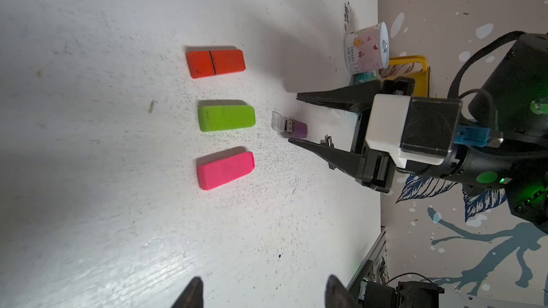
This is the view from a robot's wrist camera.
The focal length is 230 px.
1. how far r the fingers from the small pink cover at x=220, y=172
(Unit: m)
0.097 meters
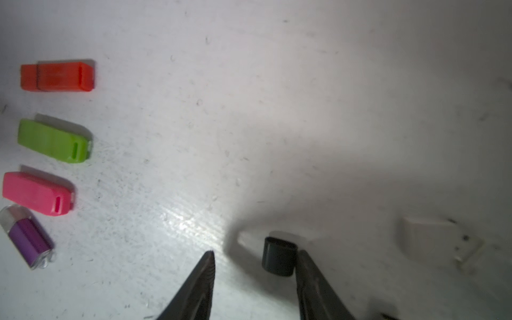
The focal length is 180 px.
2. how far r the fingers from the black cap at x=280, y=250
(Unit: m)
0.015 meters
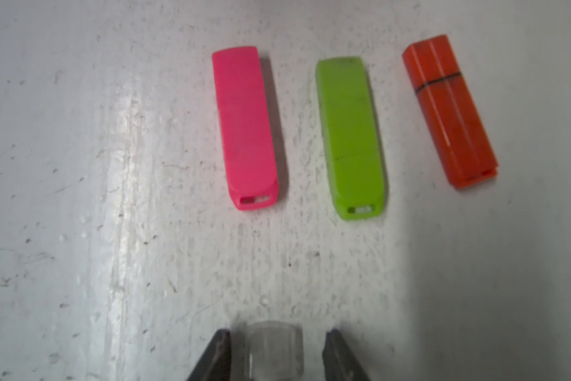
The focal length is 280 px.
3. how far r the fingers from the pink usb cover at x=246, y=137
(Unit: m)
0.069 meters
